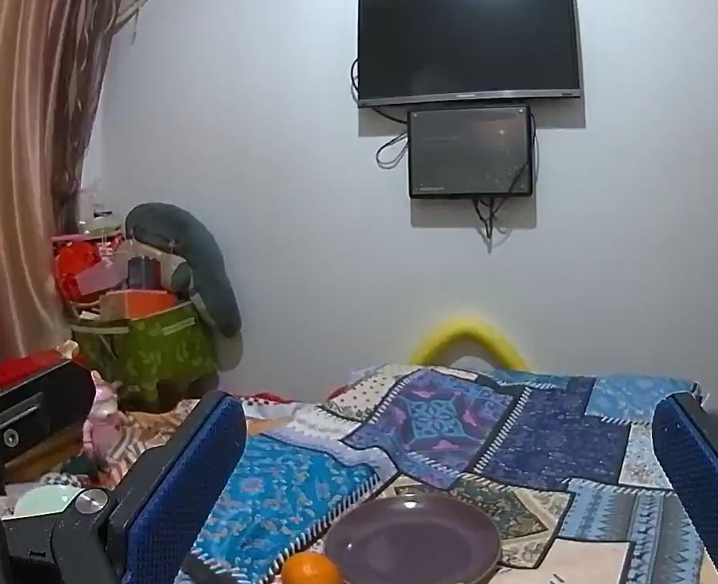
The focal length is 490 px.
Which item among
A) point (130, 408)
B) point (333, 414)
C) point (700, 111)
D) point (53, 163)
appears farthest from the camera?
point (53, 163)

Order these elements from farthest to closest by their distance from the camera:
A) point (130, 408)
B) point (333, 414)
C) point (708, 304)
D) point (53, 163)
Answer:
1. point (53, 163)
2. point (130, 408)
3. point (708, 304)
4. point (333, 414)

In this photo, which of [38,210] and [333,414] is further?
[38,210]

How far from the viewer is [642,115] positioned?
1.278m

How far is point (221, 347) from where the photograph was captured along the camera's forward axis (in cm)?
195.2

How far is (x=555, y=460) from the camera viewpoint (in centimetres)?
64.7

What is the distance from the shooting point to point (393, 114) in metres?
1.559

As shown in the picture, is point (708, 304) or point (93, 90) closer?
point (708, 304)

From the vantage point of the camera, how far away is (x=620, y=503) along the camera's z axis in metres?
0.519

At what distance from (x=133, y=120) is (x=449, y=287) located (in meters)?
1.571

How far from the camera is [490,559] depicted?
0.439 metres

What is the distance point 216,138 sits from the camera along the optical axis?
1.806 m

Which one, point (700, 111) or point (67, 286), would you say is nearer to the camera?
point (700, 111)

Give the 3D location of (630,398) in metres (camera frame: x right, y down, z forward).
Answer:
(0.449, 0.188, 0.716)

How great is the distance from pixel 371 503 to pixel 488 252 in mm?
1117

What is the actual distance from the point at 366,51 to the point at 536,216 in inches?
31.00

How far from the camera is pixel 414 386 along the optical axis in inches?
33.21

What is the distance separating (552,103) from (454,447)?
1.164m

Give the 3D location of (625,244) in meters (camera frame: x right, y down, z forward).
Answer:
(0.839, -0.146, 1.373)

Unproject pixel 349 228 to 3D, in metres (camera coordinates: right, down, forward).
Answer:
(-0.035, -0.218, 1.679)

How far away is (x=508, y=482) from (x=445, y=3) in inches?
55.78

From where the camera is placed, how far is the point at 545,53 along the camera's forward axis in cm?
129.3

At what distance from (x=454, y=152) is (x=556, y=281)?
528 mm
